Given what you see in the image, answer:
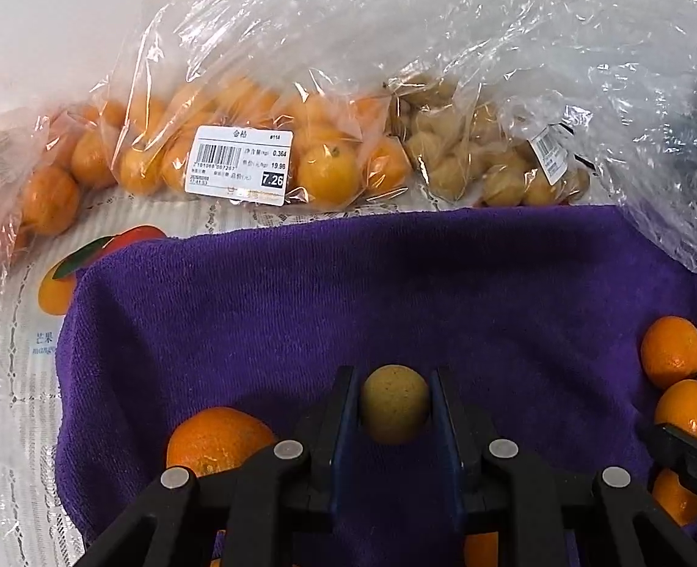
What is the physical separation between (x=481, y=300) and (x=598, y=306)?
0.071 meters

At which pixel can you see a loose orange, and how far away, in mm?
(219, 439), 100 mm

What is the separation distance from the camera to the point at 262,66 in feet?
0.587

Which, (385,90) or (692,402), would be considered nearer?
(692,402)

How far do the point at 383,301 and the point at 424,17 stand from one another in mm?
168

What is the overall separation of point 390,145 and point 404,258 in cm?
7.4

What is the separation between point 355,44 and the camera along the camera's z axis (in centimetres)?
18.5

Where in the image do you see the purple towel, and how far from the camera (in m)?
(399, 285), 0.159 m

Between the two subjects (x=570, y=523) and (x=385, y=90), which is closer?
(x=570, y=523)

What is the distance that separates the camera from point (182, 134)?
0.586 feet

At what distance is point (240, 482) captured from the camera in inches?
2.75

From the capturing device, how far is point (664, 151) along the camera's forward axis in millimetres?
167

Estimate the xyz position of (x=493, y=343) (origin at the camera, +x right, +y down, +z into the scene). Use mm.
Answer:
(63, 27, 156)

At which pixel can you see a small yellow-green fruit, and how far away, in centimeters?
(393, 403), 11.0 centimeters

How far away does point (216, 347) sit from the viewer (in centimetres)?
14.3

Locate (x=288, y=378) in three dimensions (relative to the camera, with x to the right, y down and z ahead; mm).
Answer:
(-24, 37, 143)

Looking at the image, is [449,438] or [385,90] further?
[385,90]

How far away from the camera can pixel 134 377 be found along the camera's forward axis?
0.123 m

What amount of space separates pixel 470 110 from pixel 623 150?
0.098m

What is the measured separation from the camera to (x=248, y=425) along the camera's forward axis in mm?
108
